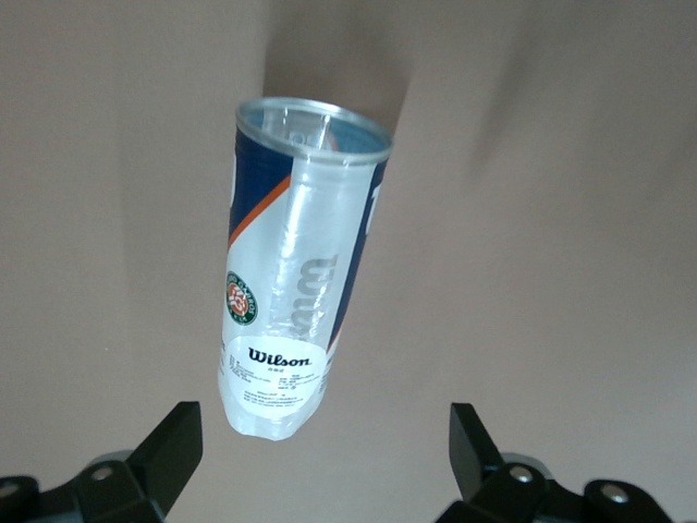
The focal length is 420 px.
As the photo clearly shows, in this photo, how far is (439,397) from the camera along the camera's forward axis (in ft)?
1.151

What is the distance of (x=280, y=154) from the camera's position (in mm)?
170

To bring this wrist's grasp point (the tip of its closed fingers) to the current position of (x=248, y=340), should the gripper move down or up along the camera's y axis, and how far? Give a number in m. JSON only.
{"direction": "up", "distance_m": 0.022}

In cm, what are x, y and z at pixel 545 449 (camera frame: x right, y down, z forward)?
(17.6, 16.7, 38.2)

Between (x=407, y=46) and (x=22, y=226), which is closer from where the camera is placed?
(x=407, y=46)

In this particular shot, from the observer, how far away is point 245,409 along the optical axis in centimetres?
26.1

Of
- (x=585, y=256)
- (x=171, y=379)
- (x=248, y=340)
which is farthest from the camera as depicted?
(x=171, y=379)

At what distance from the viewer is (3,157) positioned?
0.835 ft

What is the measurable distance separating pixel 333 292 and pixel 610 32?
18.7cm

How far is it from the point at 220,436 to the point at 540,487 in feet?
1.170

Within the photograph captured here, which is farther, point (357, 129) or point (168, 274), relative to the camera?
point (168, 274)

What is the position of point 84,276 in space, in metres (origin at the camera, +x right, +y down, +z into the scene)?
(-0.192, 0.007, 0.300)

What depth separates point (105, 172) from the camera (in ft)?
0.842

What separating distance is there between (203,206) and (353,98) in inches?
4.54

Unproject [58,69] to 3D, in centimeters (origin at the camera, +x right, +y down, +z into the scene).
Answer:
(-15.8, -10.6, 22.6)

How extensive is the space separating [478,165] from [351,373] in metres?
0.189

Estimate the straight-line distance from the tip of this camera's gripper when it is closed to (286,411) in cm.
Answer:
10.6

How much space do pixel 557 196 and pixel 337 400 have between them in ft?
0.765

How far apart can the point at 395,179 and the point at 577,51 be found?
4.39 inches

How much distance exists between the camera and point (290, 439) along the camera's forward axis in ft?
1.287

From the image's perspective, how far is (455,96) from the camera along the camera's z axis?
22.4 cm

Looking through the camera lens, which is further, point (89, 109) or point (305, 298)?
point (89, 109)

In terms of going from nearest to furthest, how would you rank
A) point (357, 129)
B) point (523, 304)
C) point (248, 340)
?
point (357, 129) < point (248, 340) < point (523, 304)

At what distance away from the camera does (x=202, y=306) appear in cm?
31.1

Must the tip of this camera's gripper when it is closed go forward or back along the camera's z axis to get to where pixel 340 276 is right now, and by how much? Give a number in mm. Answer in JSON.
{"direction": "forward", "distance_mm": 48}

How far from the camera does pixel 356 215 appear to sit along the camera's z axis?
7.59 inches

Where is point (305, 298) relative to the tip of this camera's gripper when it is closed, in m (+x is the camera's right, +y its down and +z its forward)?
(-0.013, -0.046, 0.048)
